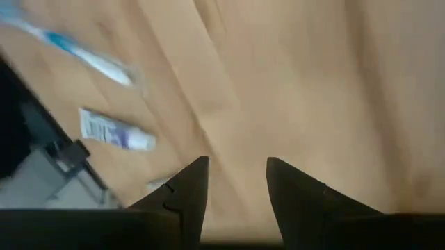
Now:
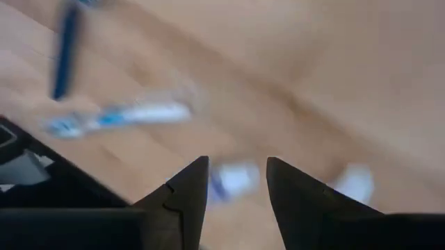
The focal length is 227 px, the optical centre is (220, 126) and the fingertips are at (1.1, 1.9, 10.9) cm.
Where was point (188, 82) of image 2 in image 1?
[138, 66]
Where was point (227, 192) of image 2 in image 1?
[130, 145]
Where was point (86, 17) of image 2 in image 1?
out of view
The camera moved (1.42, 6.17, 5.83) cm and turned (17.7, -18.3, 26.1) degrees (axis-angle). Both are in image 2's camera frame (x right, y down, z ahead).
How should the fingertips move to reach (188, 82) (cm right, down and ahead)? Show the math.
In image 1: (138, 66)
Lens distortion: small
Without the rotation = (138, 66) rotated by (-17.7, 18.3, -26.1) degrees = (211, 160)
Shift in y = 160 - 82 = 78 px
Pixels from centre = 160 - 126 = 34 px
Depth = (focal length × move down - pixels from centre × move ahead) / shift = (227 × 6.17 - 34 × 5.83) / 78 = (1400.59 - 198.22) / 78 = 1202.37 / 78 = 15.4 cm
Right of the camera = (x - centre x) × depth / focal length = (188 - 220) × 15.4 / 227 = -2.2 cm
Down from the camera = (y - centre y) × depth / focal length = (82 - 126) × 15.4 / 227 = -3.0 cm
From the fingertips = (right, down, depth) - fingertips = (-2.2, -3.0, 15.4) - (1.1, 1.9, 10.9) = (-3.3, -4.9, 4.5) cm
Would closing now pinch that exact spot? no
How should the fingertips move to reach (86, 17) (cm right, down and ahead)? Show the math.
In image 1: out of view, so can't triangulate
Depth ≈ 16.5 cm
Right of the camera ≈ -9.9 cm
Down from the camera ≈ -8.1 cm
From the fingertips = (right, down, depth) - fingertips = (-9.9, -8.1, 16.5) - (1.1, 1.9, 10.9) = (-11.0, -10.0, 5.6) cm
Would closing now pinch that exact spot? no
